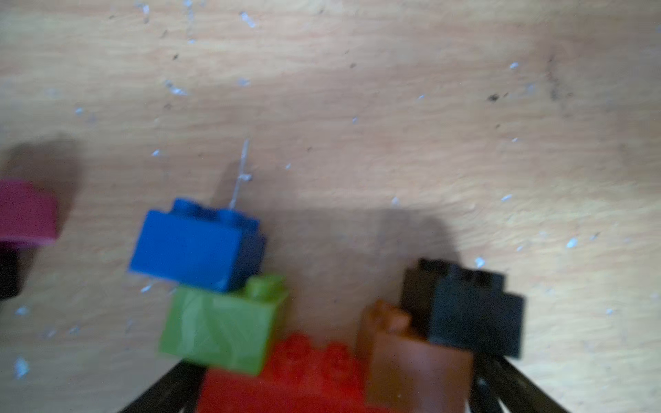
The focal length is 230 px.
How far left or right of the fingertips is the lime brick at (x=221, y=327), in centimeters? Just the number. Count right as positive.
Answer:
-3.5
